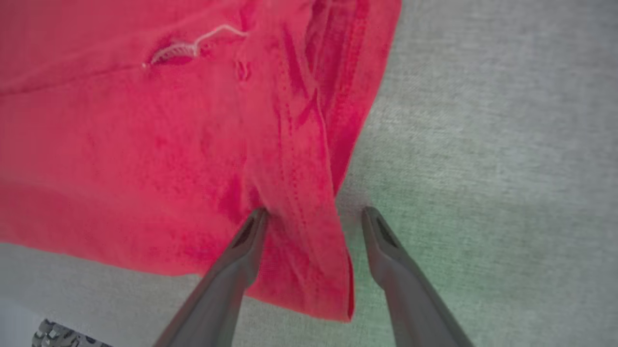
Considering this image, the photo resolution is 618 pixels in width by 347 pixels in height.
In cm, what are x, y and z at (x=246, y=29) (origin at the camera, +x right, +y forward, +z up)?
(-2.4, 9.0, 5.4)

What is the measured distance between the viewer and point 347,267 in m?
0.098

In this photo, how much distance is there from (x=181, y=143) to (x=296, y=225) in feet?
0.205

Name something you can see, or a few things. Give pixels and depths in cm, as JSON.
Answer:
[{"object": "loose red hem", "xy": [299, 193], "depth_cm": 8.9}]

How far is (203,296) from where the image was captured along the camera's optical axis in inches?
2.48

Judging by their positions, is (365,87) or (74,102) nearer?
(365,87)

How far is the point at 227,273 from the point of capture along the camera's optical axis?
0.071 metres

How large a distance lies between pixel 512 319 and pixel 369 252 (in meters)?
0.074

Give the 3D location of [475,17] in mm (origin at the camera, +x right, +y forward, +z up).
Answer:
(64, 89, 59)

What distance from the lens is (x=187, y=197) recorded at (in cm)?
10.7

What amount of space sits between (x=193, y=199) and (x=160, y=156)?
2.5 centimetres

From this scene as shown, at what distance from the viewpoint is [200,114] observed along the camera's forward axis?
0.102m

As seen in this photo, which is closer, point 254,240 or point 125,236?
point 254,240

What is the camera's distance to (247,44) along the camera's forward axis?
0.295 ft

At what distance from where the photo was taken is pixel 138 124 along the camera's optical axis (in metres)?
0.107

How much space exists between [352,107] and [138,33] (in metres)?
0.098

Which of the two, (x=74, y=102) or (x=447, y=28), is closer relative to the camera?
(x=447, y=28)

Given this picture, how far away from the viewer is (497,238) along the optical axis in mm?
96
